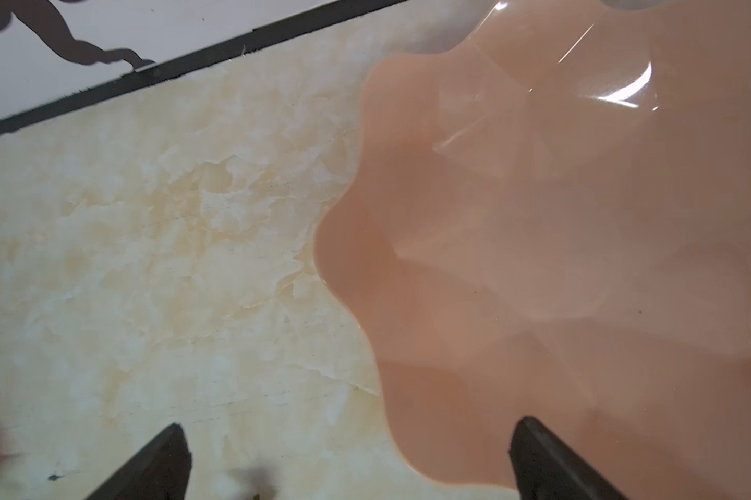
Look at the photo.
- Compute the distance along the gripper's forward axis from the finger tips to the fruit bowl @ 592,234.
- 13.6 cm
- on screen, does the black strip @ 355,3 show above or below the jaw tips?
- above
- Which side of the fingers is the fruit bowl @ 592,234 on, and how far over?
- right by 14.7 cm
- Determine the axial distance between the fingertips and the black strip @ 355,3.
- 31.0 cm
